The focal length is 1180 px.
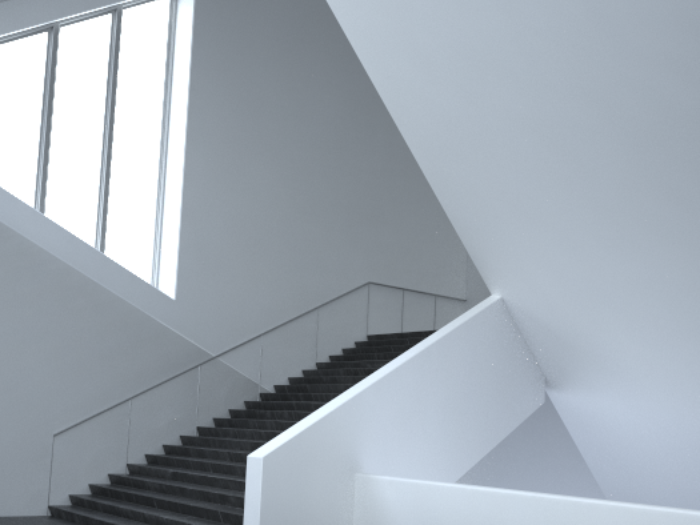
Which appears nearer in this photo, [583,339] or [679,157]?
[679,157]

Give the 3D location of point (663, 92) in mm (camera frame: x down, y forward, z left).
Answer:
(-1579, 11212, -2899)

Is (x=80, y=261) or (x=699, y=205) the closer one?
(x=699, y=205)

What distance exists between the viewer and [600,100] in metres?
12.0

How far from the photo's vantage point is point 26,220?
1844 cm

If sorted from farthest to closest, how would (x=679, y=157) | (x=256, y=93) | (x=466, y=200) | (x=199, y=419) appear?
(x=256, y=93) → (x=199, y=419) → (x=466, y=200) → (x=679, y=157)

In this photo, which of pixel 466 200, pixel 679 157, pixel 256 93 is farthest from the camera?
pixel 256 93

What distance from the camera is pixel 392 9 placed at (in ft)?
44.8

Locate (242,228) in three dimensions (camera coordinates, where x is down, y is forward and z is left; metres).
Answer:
(-0.63, 21.98, 2.02)

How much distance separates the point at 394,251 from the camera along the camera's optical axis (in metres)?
25.3

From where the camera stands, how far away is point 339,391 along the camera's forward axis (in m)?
20.4

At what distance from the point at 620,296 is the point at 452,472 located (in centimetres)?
344

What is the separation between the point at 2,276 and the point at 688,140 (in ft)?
35.8

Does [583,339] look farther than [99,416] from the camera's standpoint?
No

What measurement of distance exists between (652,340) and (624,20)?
5687mm

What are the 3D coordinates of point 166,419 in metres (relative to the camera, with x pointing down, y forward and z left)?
(2.72, 20.34, 3.19)

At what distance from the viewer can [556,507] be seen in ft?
37.3

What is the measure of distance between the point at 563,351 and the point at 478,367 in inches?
56.8

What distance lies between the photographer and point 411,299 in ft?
84.1

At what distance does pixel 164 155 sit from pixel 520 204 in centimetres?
841

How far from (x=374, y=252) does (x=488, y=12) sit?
12.8 m

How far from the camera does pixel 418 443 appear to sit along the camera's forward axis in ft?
51.4

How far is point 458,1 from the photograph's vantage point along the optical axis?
1253cm
